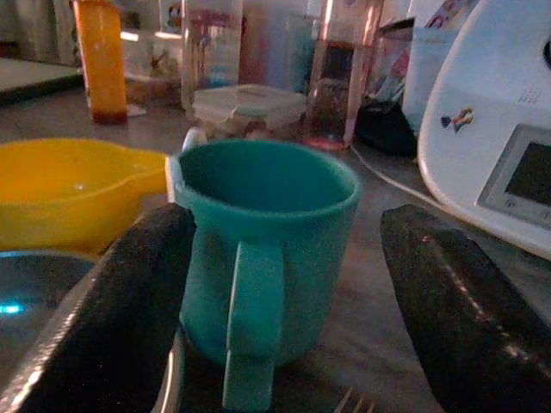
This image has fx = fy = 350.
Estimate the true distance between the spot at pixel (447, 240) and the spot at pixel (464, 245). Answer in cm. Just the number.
0.3
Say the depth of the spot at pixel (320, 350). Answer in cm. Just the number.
16.4
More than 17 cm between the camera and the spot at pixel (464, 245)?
no
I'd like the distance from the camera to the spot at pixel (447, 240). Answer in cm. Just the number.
7.2
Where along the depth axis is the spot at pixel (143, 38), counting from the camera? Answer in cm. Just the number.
52.6
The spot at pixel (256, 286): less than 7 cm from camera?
no
